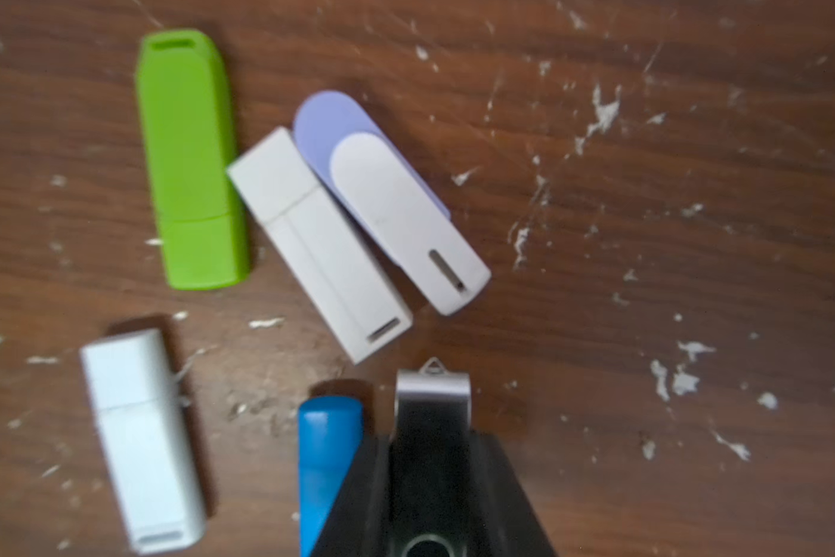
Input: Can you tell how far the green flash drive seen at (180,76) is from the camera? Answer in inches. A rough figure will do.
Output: The distance between the lens and the green flash drive seen at (180,76) is 4 in.
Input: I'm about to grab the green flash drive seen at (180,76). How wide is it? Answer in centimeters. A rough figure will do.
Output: The green flash drive seen at (180,76) is roughly 2 cm across.
